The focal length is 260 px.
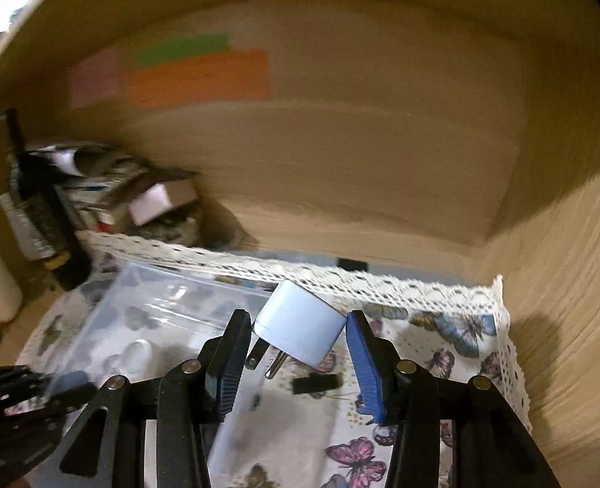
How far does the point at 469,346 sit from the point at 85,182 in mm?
534

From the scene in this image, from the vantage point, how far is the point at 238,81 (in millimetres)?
257

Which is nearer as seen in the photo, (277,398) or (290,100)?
(277,398)

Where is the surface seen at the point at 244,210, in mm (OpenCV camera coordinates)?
(-80, -48, 368)

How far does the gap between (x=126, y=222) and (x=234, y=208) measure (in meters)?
0.162

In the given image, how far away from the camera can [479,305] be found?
0.261 metres

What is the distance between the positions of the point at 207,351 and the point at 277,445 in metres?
0.154

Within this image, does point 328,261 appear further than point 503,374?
Yes

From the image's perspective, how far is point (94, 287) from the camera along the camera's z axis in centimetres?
27.5

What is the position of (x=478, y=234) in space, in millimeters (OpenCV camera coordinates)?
(251, -17, 305)

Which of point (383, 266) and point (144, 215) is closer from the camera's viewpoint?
point (144, 215)

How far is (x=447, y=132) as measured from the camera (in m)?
0.243

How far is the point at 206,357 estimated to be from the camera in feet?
0.263

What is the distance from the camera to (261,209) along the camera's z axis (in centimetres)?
36.1

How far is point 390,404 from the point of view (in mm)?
63

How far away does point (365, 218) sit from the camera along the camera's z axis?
0.338 m

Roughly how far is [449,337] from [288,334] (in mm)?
236
